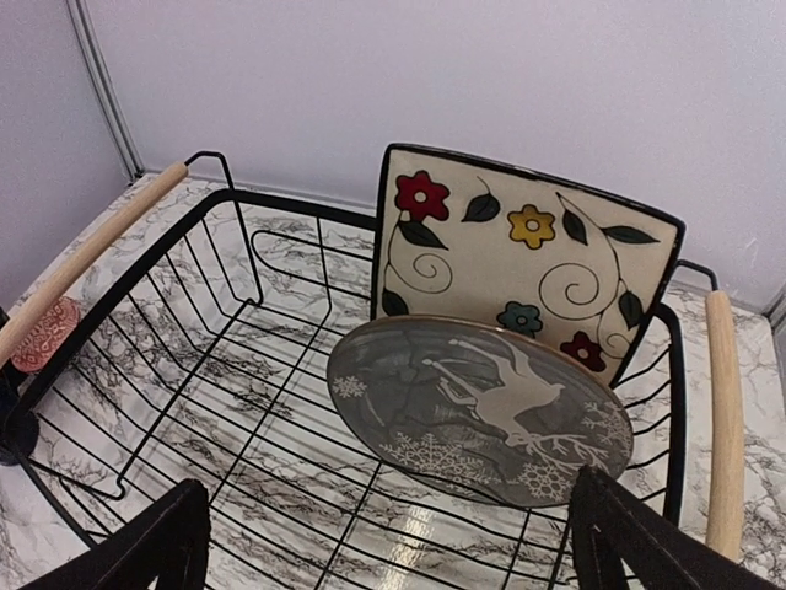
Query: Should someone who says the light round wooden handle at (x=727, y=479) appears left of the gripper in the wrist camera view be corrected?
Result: yes
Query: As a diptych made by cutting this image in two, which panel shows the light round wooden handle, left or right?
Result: right
